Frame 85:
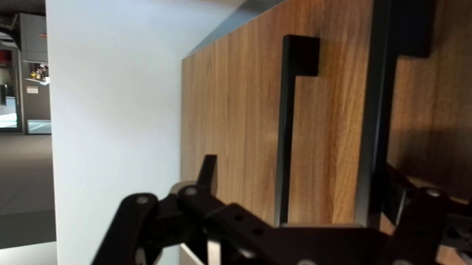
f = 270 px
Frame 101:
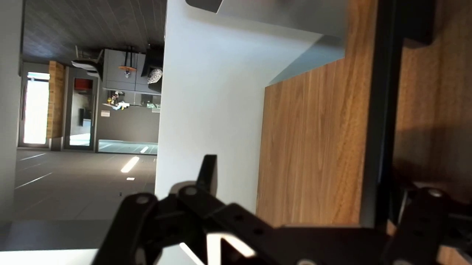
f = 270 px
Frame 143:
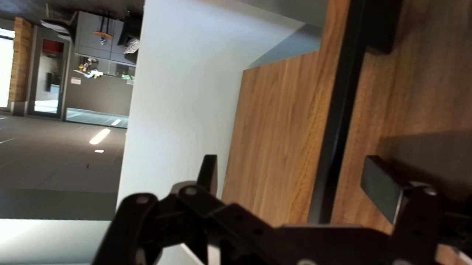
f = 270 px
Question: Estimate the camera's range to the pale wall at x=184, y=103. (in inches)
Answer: 32

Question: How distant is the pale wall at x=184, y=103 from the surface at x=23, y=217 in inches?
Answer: 62

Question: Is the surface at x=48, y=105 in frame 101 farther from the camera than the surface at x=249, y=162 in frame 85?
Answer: Yes.

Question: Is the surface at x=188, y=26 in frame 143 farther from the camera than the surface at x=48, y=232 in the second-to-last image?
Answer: No.

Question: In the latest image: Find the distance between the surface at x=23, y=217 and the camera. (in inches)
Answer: 66

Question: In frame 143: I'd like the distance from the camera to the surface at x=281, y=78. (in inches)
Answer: 24

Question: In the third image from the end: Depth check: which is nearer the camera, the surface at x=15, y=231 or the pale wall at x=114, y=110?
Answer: pale wall at x=114, y=110

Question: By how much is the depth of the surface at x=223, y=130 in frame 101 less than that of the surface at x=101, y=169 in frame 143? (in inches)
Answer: 118

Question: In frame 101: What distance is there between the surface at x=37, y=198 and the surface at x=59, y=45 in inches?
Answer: 149

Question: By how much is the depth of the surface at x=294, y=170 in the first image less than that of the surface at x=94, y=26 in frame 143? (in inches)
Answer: 213

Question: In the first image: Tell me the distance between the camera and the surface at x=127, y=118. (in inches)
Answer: 28

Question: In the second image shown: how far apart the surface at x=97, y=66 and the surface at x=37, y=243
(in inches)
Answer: 213

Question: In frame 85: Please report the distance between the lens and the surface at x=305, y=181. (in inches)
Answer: 10

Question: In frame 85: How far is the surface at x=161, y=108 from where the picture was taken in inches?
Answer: 29

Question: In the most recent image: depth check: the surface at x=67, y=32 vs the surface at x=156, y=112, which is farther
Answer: surface at x=67, y=32

